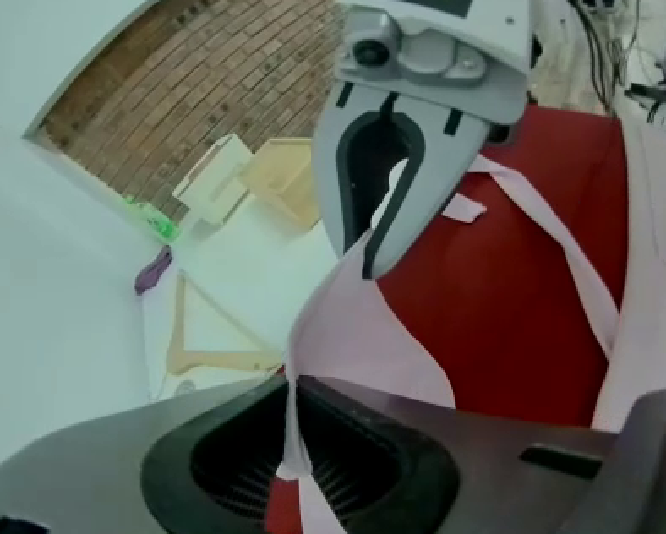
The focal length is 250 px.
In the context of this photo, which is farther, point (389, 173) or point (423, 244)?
point (423, 244)

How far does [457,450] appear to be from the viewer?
56 mm

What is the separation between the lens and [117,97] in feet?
2.09

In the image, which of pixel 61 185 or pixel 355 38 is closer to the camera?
pixel 355 38

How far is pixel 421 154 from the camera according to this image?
0.12 metres

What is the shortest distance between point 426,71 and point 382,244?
0.09 m

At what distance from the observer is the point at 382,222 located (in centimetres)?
13.5

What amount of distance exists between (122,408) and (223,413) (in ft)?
1.54

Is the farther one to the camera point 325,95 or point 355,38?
point 325,95

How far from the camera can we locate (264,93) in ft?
3.24

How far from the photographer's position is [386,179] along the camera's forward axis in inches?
6.73

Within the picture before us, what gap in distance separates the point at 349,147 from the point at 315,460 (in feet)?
0.53

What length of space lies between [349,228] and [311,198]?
0.24 m

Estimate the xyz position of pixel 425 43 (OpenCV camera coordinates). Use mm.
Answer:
(49, -106, 97)

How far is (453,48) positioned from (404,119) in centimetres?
4.3

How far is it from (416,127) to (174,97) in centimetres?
111.1

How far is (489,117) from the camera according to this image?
0.10 m

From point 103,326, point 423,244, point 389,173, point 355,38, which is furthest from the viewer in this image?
point 103,326

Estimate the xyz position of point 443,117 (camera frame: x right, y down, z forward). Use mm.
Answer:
(57, -73, 113)

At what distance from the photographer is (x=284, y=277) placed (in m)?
0.37

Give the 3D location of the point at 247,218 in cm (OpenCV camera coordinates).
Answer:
(-18.5, -10.6, 52.9)

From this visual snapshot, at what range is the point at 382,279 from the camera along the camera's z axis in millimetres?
289

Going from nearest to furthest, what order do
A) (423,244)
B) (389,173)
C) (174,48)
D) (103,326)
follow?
(389,173), (423,244), (103,326), (174,48)
